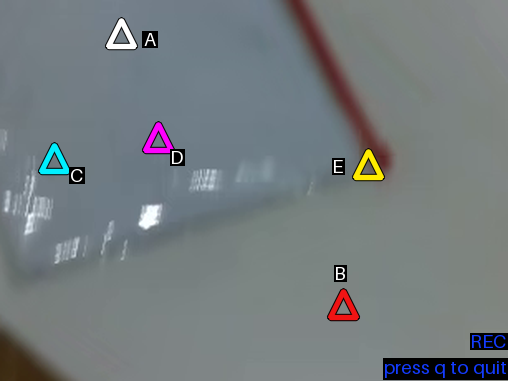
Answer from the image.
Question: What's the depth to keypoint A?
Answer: ~25.9in

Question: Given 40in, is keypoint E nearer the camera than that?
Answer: yes

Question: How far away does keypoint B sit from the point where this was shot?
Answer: ~22.7in

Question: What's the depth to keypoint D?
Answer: ~24.5in

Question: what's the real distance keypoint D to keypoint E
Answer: ~5.1in

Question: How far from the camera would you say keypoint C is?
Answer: ~24.1in

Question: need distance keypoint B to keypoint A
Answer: ~9.1in

